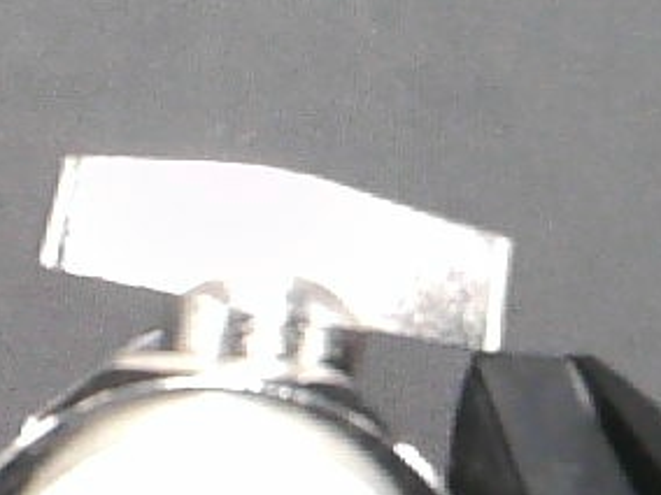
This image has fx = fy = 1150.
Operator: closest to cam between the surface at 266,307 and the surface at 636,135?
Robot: surface at 266,307
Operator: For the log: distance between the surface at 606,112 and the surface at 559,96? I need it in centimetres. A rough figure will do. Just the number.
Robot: 3
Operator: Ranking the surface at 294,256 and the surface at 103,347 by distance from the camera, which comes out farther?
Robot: surface at 103,347
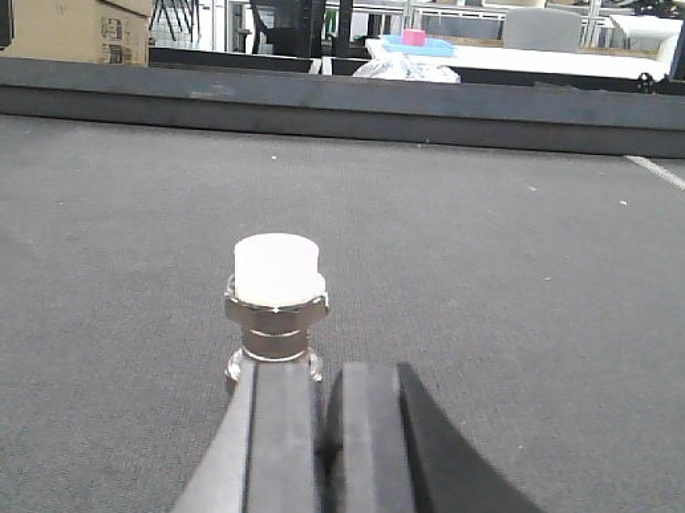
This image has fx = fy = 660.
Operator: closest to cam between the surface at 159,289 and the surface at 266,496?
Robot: surface at 266,496
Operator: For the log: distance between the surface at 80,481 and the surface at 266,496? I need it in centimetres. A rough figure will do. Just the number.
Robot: 25
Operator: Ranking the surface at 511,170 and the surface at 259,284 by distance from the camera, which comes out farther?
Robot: surface at 511,170
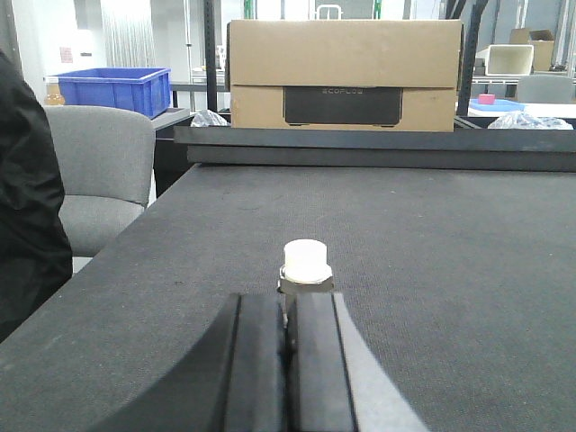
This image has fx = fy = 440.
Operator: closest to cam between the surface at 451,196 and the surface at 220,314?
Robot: surface at 220,314
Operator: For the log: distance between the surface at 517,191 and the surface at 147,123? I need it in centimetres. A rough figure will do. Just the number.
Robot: 88
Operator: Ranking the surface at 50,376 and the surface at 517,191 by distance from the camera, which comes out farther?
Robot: surface at 517,191
